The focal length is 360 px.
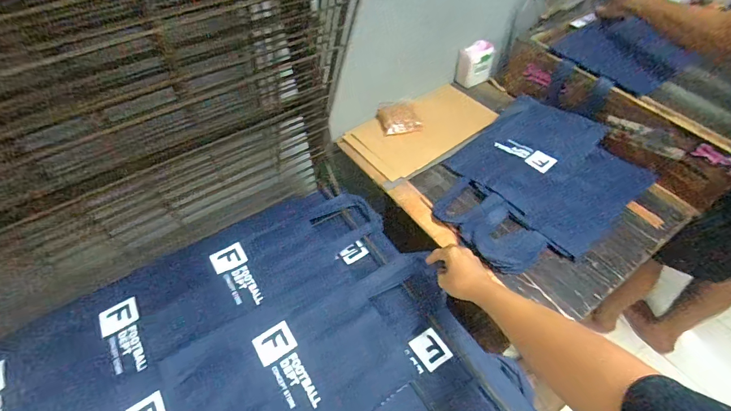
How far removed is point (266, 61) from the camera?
664mm

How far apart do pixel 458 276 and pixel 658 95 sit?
101.6cm

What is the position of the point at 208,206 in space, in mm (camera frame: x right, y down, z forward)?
(-329, 2, 762)

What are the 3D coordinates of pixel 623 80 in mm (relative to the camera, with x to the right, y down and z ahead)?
(832, -403, 1175)

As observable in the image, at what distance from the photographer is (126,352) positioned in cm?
61.6

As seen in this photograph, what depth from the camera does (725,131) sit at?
1031 mm

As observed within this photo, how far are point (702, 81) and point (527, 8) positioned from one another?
1.569 ft

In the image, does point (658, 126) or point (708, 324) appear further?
point (708, 324)

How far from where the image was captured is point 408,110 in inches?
40.20

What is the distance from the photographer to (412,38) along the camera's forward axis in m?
1.090

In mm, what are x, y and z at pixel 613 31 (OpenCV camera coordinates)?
(744, -521, 1093)

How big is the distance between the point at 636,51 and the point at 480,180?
2.189 feet

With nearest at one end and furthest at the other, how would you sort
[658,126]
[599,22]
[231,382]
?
[231,382] → [658,126] → [599,22]

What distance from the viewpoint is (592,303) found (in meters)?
0.703

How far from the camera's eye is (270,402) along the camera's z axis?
0.566 meters

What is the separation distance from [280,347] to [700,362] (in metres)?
1.685

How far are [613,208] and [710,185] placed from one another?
0.232 metres

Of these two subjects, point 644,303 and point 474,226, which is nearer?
point 474,226

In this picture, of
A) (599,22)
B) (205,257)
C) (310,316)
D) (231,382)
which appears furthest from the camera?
(599,22)

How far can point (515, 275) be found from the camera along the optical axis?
0.728 metres

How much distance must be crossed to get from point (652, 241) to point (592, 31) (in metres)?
0.756

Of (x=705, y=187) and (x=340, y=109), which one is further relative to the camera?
(x=340, y=109)

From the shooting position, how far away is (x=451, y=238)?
779 millimetres
